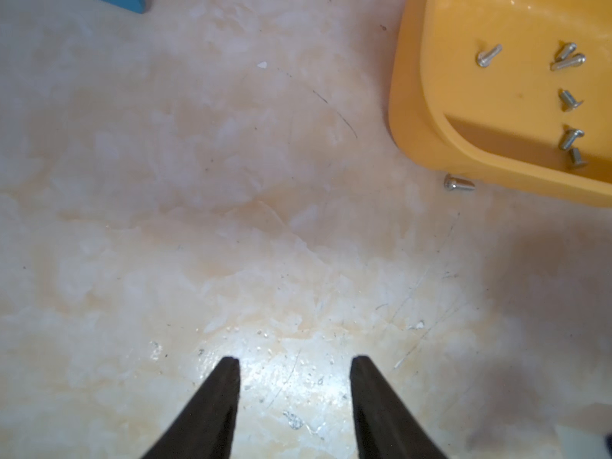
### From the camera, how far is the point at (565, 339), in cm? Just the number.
23.4

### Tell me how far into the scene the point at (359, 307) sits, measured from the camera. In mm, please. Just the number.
202

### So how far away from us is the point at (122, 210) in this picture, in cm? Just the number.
17.2

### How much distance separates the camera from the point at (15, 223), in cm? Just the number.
16.1

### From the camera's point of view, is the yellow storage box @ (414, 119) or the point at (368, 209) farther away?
point at (368, 209)

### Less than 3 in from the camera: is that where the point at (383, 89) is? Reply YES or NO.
NO

